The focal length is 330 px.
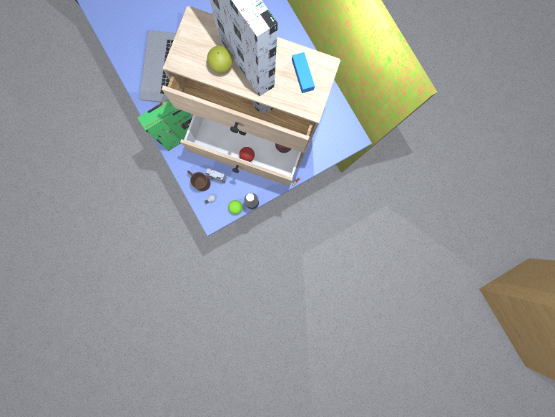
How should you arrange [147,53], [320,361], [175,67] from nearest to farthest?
[175,67]
[147,53]
[320,361]

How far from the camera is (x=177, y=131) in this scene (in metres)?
1.394

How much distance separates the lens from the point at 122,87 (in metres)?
2.218

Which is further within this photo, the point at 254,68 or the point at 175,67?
the point at 175,67

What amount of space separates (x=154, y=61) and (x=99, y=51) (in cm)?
100.7

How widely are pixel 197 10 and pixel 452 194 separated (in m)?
1.972

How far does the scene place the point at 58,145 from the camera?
2.168m

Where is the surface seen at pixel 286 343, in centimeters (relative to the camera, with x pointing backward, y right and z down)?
(-211.0, 5.6, 87.2)

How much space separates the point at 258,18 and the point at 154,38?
1.129 metres

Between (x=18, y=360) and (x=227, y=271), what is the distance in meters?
1.408

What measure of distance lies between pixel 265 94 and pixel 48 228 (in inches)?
75.77

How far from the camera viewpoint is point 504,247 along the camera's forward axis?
2218 millimetres

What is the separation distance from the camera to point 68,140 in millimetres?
2173

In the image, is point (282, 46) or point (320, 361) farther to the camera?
point (320, 361)

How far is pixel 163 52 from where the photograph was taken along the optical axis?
154.8 cm

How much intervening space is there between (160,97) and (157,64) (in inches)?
6.28

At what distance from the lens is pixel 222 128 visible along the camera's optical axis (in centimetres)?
137.5

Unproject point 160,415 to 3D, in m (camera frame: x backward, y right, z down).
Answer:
(-2.043, -0.735, 1.302)

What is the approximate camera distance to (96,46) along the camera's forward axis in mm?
2235

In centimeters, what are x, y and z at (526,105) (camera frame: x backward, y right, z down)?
(-231.1, 174.1, -71.5)

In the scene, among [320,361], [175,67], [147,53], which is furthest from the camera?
[320,361]

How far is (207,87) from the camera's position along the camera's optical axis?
1.081m
